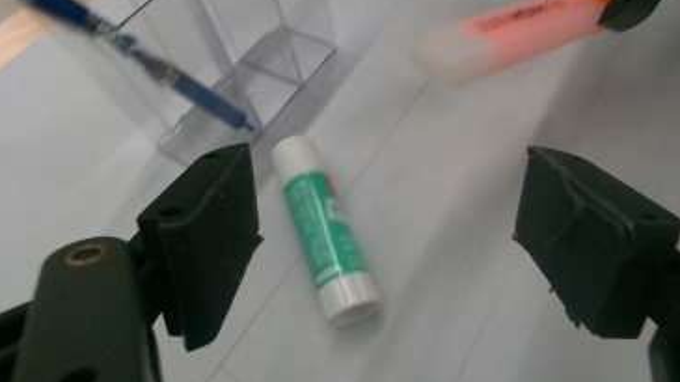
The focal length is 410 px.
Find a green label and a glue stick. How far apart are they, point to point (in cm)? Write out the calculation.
Green label: pixel (332, 252), depth ≈ 17.8 cm
Glue stick: pixel (349, 299), depth ≈ 16.8 cm
Offset across the image ≈ 2.0 cm
Depth offset = 17.8 - 16.8 = 1.0 cm
Distance = √(offset across the image² + depth offset²) = √(2.0² + 1.0²) = 2.2 cm
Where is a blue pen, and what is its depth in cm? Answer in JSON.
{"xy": [69, 8], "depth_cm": 16.9}
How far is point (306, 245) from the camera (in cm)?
18.7
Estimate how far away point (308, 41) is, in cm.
24.6
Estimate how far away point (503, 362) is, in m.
0.172
